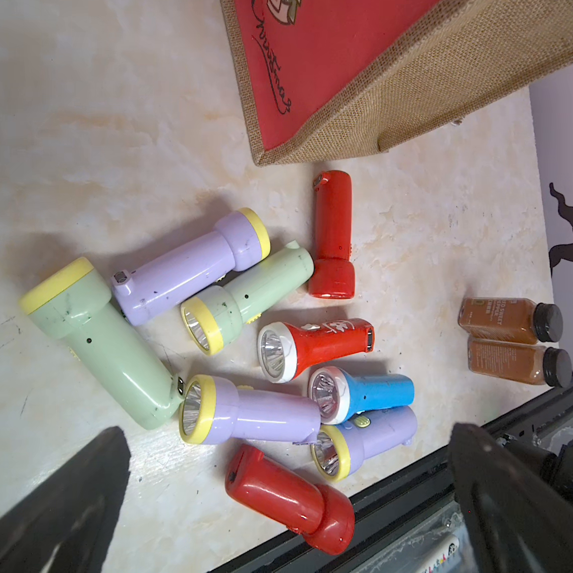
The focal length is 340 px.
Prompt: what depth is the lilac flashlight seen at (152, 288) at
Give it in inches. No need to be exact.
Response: 9

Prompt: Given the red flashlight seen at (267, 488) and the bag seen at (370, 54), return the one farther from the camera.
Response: red flashlight

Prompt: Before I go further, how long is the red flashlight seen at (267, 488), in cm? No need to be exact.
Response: 13

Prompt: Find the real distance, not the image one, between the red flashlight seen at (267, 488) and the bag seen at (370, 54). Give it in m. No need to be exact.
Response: 0.31

